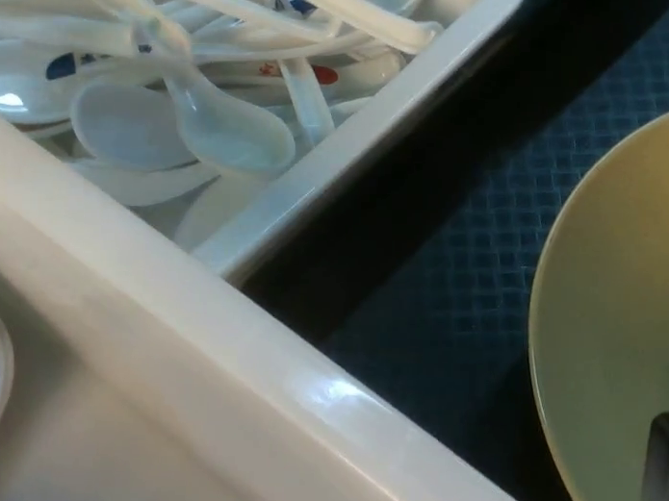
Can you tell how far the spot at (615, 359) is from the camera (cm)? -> Somewhere near 34.2 centimetres.
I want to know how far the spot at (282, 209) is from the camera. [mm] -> Around 313 millimetres.
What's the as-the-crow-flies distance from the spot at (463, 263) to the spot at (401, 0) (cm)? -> Best guess: 12.3 centimetres.
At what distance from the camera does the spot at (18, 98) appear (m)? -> Looks like 0.382 metres.
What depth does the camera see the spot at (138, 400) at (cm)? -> Roughly 36.8 centimetres.
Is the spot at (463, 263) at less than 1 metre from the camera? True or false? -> True
